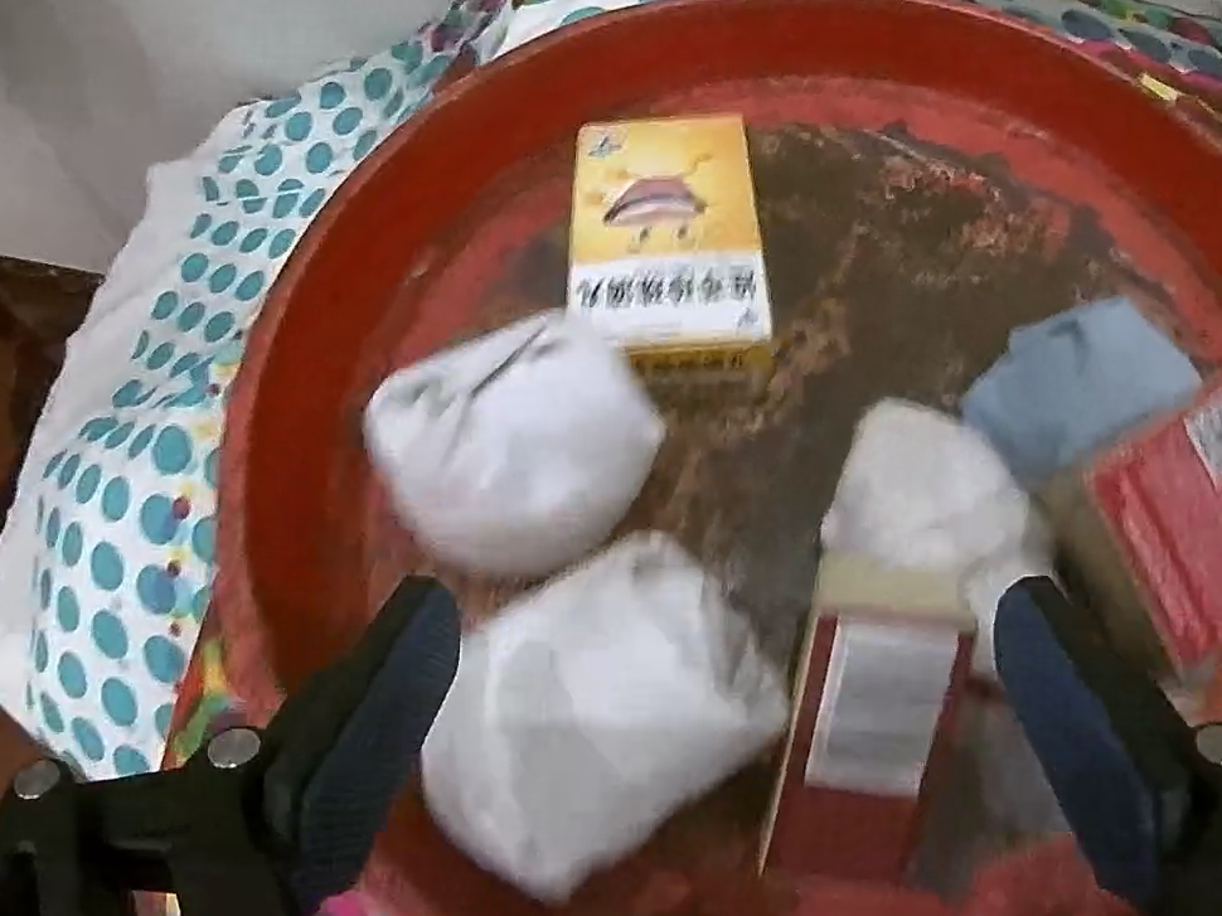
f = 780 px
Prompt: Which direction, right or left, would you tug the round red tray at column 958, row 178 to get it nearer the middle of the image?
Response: Left

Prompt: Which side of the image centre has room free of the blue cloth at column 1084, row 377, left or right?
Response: Left

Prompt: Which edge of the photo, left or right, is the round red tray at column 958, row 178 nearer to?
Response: Right

